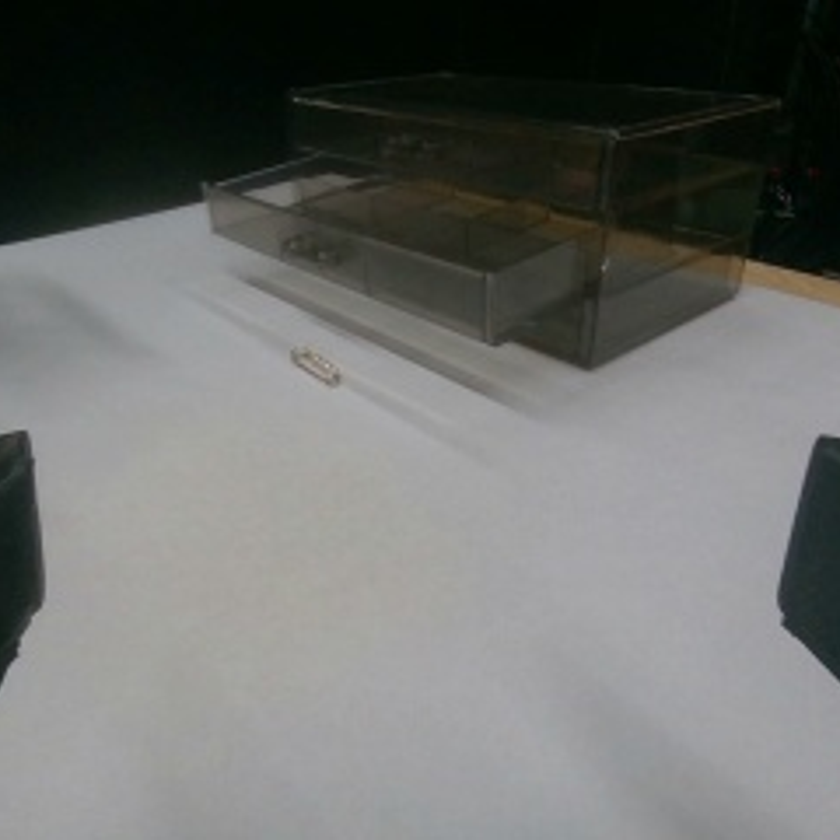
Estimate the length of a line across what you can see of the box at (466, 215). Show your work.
True size ~ 29.4 cm
Endpoints: (204, 195), (748, 237)
Apparent size = sqrt((748 - 204)**2 + (237 - 195)**2) = 546 px
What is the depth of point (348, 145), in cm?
42.7
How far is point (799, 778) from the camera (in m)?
0.171
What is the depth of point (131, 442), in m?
0.317
